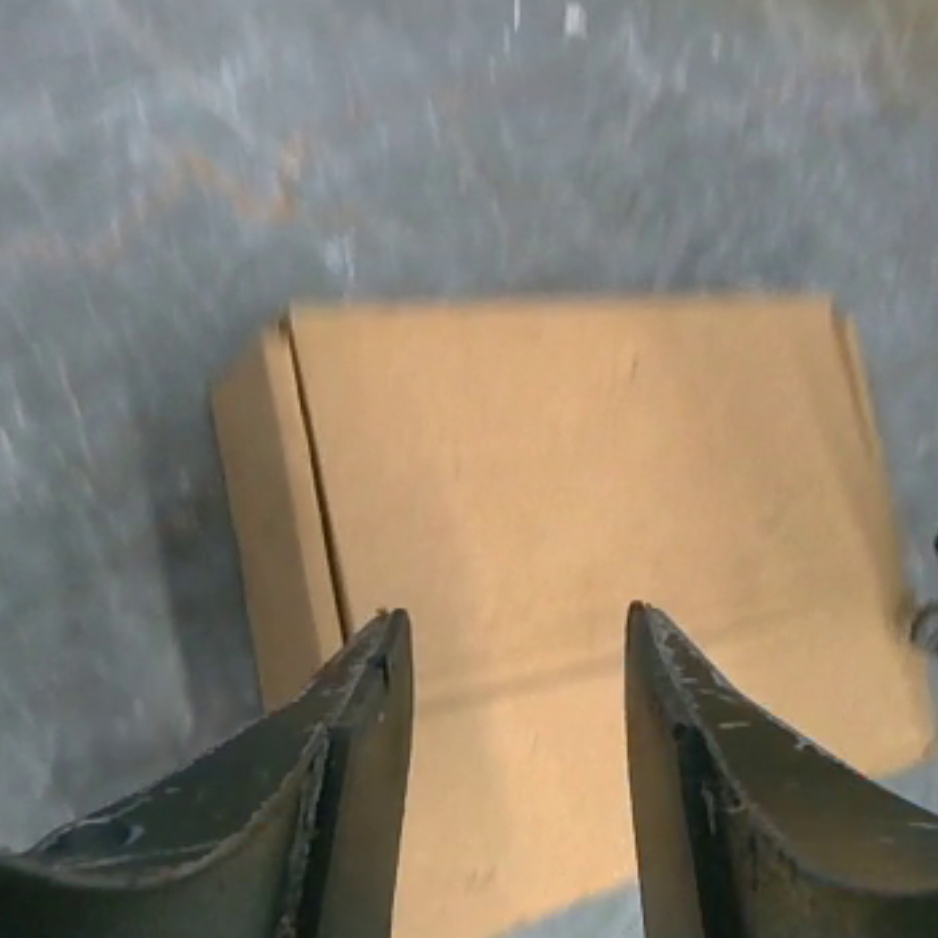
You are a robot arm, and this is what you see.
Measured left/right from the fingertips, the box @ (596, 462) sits 0.7 in right.
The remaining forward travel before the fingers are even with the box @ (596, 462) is 3.6 in.
